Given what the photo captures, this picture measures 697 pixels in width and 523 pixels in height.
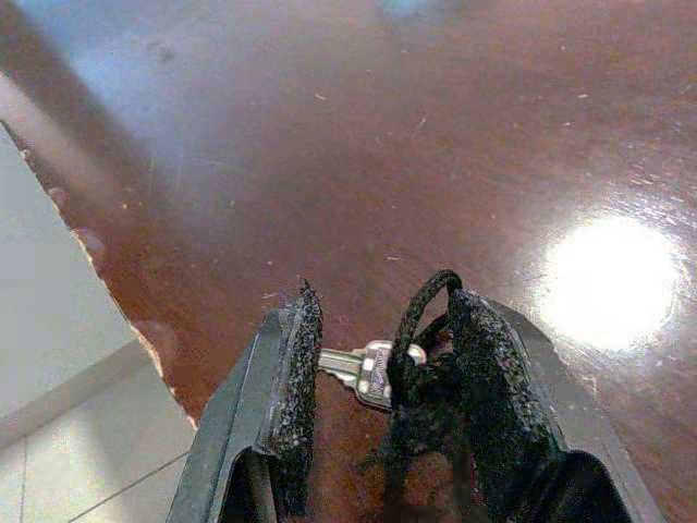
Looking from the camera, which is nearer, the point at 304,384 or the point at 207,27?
the point at 304,384

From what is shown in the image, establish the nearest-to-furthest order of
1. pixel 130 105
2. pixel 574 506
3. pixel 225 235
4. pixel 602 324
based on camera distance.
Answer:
pixel 574 506, pixel 602 324, pixel 225 235, pixel 130 105

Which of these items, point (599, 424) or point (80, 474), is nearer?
point (599, 424)

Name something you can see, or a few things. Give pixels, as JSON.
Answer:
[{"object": "black cord", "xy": [404, 340]}]

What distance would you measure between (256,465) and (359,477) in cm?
5.6

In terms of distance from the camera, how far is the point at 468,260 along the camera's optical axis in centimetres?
14.2

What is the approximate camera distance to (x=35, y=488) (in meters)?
0.897

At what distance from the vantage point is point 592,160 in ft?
0.488

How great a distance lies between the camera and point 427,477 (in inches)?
4.29

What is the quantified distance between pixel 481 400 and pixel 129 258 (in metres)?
0.166

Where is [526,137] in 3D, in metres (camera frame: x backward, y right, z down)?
(-0.164, 0.067, -0.044)

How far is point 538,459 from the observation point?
0.069m

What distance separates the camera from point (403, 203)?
0.165m

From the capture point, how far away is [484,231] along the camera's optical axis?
0.147 meters

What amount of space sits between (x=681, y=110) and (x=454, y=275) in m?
0.105

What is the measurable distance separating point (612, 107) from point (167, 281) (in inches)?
7.22

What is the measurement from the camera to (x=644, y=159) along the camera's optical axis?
0.142 m

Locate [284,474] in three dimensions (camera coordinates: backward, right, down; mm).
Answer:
(-69, -10, 34)
